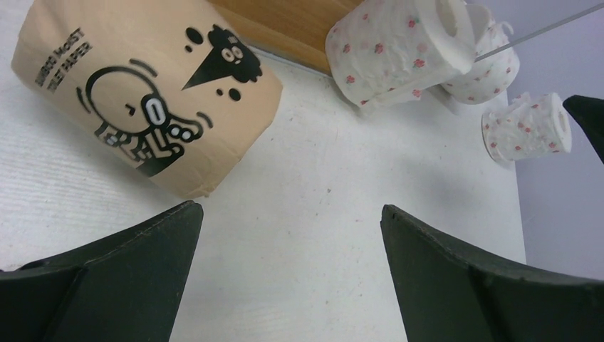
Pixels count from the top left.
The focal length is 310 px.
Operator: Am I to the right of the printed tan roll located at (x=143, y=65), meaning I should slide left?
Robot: yes
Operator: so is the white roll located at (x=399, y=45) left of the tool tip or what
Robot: no
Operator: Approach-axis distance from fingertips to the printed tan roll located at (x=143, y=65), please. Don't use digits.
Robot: five centimetres
